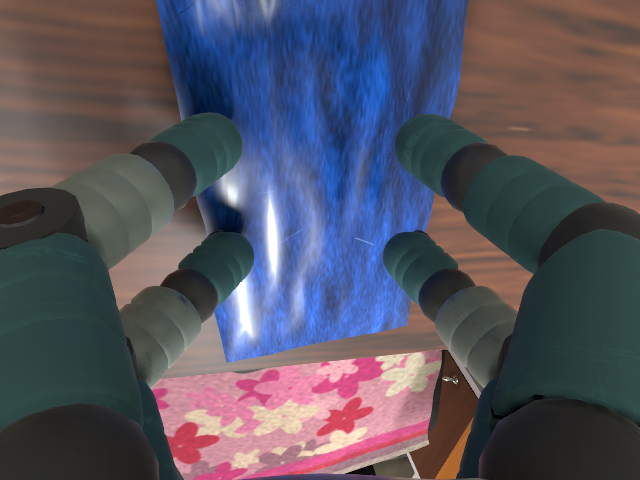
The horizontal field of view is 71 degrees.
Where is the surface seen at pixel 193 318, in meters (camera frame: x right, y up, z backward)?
(-0.032, -0.020, -0.112)

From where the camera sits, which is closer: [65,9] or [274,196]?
[65,9]

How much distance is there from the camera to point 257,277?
15.7 centimetres

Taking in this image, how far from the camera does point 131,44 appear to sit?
0.107m

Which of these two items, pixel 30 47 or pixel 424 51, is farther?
pixel 424 51

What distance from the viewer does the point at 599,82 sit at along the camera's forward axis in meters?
0.149

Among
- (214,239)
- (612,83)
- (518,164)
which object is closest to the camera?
(518,164)

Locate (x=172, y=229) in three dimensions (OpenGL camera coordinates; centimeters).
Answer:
(-4.6, 0.3, -13.9)

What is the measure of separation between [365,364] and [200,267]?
57.7cm

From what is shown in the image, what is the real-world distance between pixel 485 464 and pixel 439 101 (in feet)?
0.361

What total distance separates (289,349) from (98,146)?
0.108 m

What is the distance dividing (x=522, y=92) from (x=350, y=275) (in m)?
0.084

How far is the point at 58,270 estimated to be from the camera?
2.45 inches

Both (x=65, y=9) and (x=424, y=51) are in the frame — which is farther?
(x=424, y=51)

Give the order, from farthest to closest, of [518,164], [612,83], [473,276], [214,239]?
[473,276]
[612,83]
[214,239]
[518,164]

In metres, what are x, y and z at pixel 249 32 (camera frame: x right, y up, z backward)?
(-0.017, 0.051, -0.109)

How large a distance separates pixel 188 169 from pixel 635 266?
82 millimetres

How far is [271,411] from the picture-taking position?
66.9 centimetres

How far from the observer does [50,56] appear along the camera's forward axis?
104 millimetres

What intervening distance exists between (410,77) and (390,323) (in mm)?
105

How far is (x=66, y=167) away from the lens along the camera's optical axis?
12.0 cm

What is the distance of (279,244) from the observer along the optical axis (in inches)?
5.93

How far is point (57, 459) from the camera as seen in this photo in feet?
0.135
